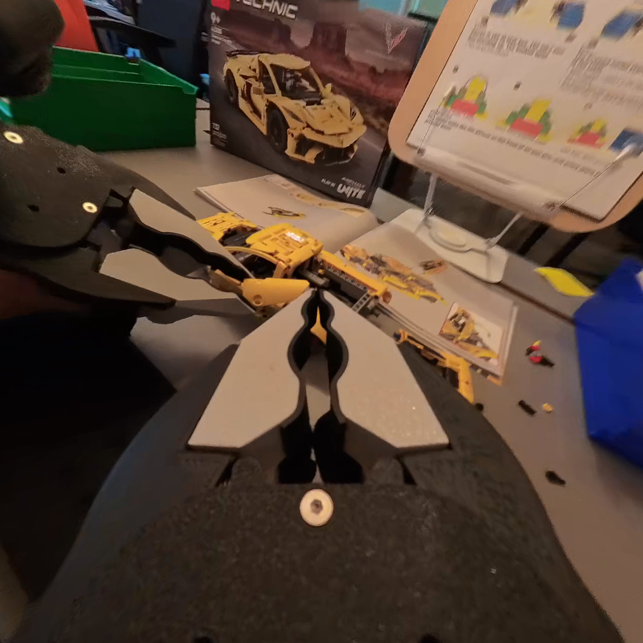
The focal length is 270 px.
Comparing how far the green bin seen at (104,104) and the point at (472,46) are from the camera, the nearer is the point at (472,46).
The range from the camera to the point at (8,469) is 14.4 cm.
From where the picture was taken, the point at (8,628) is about 12.4 cm away.
